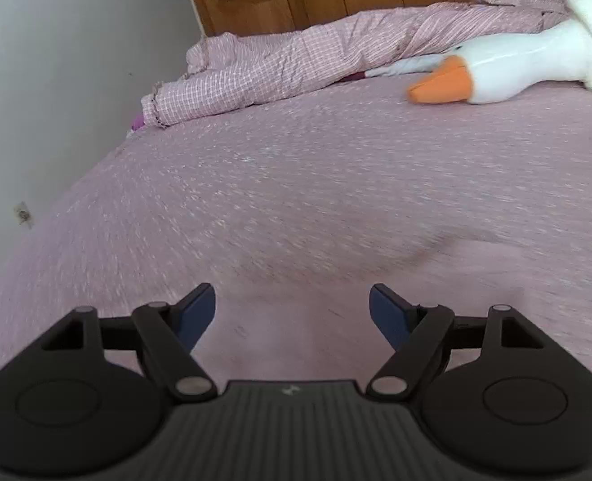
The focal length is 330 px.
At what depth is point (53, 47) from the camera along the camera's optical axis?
140.8 centimetres

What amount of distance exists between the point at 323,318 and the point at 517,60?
58.0 cm

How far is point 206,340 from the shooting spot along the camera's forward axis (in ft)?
0.817

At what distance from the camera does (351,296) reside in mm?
254

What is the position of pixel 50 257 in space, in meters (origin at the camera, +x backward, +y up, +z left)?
(-0.415, -0.035, 0.377)

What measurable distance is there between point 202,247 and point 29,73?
6.442ft

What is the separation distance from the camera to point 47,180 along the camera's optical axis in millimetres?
1538

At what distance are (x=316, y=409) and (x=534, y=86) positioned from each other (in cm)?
77.6

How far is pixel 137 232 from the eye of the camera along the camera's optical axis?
40.4 cm

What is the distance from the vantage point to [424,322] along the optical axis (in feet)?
0.270

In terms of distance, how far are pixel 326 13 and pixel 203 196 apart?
2436 mm

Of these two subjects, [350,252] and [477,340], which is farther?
[350,252]

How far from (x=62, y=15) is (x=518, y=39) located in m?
2.410

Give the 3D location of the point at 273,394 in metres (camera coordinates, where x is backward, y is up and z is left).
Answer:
(-0.058, -0.029, 0.004)

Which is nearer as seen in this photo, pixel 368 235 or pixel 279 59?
pixel 368 235

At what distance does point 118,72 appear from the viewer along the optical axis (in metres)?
1.986

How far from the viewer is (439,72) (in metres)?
0.478

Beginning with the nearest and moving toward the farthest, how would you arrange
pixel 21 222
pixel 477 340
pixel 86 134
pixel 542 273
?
1. pixel 477 340
2. pixel 542 273
3. pixel 21 222
4. pixel 86 134

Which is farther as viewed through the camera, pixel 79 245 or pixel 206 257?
pixel 79 245

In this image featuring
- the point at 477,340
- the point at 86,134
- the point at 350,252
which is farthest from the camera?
the point at 86,134

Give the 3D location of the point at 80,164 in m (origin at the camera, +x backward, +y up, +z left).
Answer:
(-1.767, 0.455, 1.370)

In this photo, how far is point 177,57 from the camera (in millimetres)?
2641

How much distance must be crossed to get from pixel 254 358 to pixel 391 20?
2.772 ft
